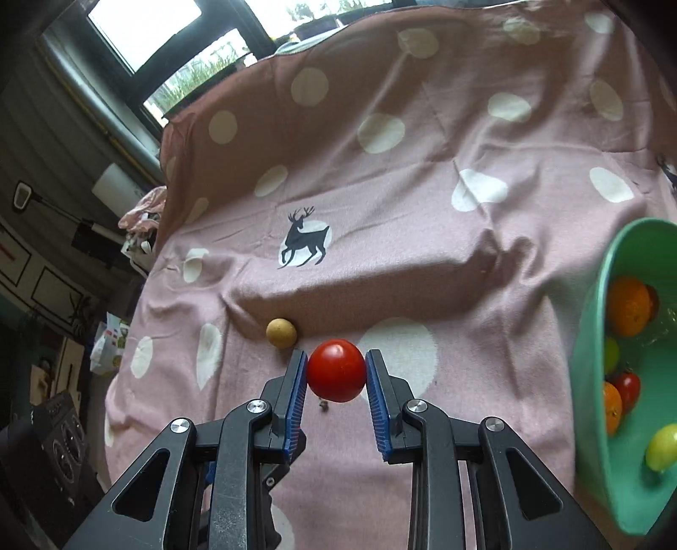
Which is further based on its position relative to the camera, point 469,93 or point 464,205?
point 469,93

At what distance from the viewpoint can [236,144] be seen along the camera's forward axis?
411mm

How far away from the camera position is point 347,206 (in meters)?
0.293

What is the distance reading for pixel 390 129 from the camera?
0.302 meters

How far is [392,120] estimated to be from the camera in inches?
11.87

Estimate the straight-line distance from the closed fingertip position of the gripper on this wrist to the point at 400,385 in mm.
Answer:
42

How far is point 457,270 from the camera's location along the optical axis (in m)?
0.175

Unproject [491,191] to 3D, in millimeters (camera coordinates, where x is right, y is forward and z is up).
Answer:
(141, 198, 91)

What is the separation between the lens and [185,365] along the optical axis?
10.49 inches

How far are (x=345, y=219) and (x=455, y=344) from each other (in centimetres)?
18.0

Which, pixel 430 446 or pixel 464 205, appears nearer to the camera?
pixel 430 446

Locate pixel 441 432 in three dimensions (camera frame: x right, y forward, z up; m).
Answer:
(0.030, 0.064, -0.041)

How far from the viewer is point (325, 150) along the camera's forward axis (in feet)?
1.145

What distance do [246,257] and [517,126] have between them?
15.37 inches

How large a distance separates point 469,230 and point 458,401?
127 mm

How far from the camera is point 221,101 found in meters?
0.367

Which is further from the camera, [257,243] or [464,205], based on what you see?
[257,243]

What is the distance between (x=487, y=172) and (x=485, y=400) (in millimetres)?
221

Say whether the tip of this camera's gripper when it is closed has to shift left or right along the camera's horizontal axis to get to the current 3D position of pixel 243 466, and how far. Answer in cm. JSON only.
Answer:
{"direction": "left", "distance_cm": 2.5}

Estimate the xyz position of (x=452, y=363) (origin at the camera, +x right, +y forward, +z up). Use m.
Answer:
(0.082, 0.170, -0.052)

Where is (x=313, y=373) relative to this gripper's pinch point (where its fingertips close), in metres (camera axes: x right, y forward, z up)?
(-0.011, -0.021, 0.001)

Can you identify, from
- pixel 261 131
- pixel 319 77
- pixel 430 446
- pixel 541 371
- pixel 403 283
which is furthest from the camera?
pixel 261 131

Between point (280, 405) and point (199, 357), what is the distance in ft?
0.730

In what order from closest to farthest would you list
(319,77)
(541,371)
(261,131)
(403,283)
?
(541,371) < (403,283) < (319,77) < (261,131)

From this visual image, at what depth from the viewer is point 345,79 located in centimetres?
31.4

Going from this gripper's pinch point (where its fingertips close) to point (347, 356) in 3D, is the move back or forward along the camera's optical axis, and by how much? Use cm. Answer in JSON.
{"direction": "back", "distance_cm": 2.0}

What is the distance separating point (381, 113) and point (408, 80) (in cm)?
7.5
